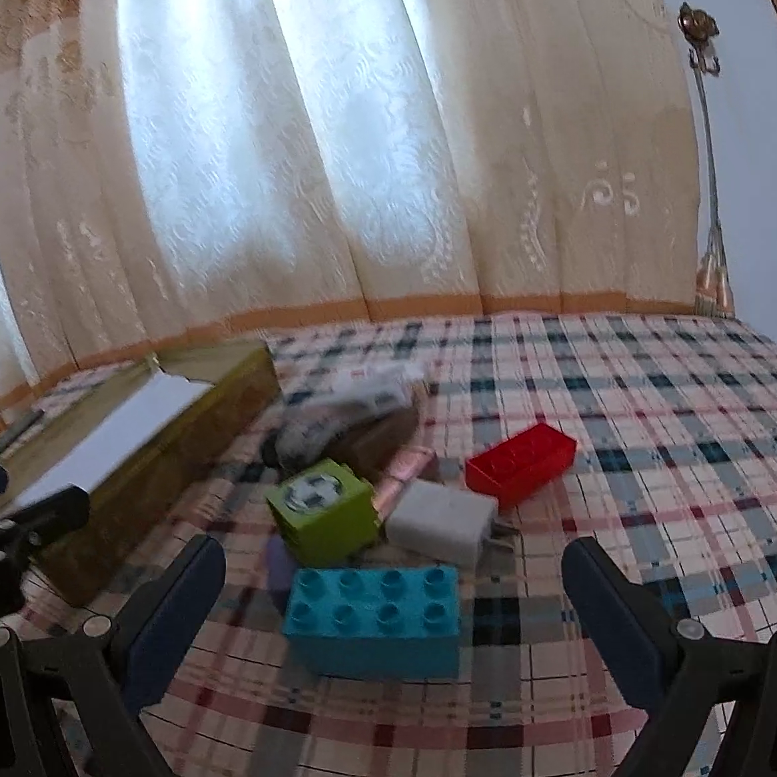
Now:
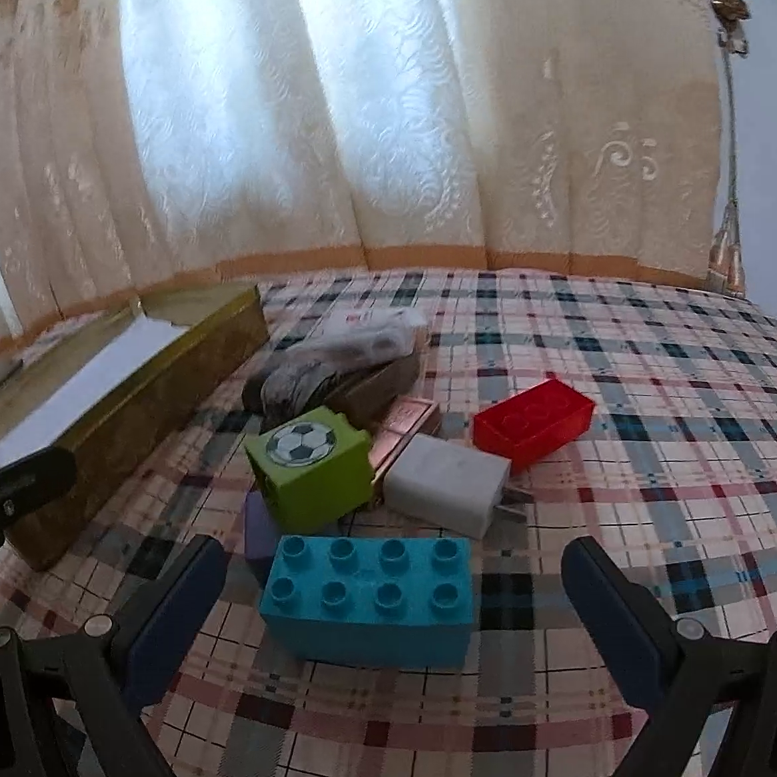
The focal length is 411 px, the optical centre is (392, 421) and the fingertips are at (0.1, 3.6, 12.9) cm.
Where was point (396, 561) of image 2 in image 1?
[394, 587]
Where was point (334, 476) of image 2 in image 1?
[343, 519]
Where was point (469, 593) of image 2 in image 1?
[456, 611]
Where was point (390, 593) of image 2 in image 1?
[390, 612]
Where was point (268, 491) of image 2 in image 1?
[287, 534]
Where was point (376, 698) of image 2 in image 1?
[383, 705]
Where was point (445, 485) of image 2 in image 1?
[440, 523]
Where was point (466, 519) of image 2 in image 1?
[459, 552]
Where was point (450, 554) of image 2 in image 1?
[438, 579]
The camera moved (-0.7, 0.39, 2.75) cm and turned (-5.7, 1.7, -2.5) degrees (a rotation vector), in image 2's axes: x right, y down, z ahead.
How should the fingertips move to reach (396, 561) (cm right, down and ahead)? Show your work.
Match in image 1: (394, 587)
Lens distortion: small
With the camera's turn undone = (394, 587) rotated by (5.7, -1.7, 2.5) degrees = (376, 541)
Parallax in x = 376 - 396 = -20 px
Pixels from centre = 376 - 392 = -16 px
Depth = (focal length * move right - pixels from centre * move ahead) / parallax = (411 * (-0.7) - (-16) * 2.75) / (-20) = (-287.7 - (-44)) / (-20) = -243.7 / (-20) = 12.2 cm
Right of the camera = (x - centre x) * depth / focal length = (396 - 392) * 12.2 / 411 = 0.1 cm
Down from the camera = (y - centre y) * depth / focal length = (561 - 421) * 12.2 / 411 = 4.2 cm
From the fingertips = (right, down, depth) - fingertips = (0.1, 4.2, 12.2) - (0.1, 3.6, 12.9) = (0.0, 0.6, -0.7) cm
Between the fingers? yes
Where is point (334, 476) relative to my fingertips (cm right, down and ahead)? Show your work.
Match in image 1: (343, 519)
Lens distortion: small
With the camera's turn undone = (343, 519) rotated by (5.7, -1.7, 2.5) degrees = (328, 475)
Parallax in x = 328 - 334 = -6 px, too small to triangulate
Estimated depth: about 14.9 cm
Right of the camera = (x - centre x) * depth / focal length = (334 - 392) * 14.9 / 411 = -2.1 cm
Down from the camera = (y - centre y) * depth / focal length = (476 - 421) * 14.9 / 411 = 2.0 cm
From the fingertips = (right, down, depth) - fingertips = (-2.1, 2.0, 14.9) - (0.1, 3.6, 12.9) = (-2.2, -1.6, 2.0) cm
Between the fingers? no
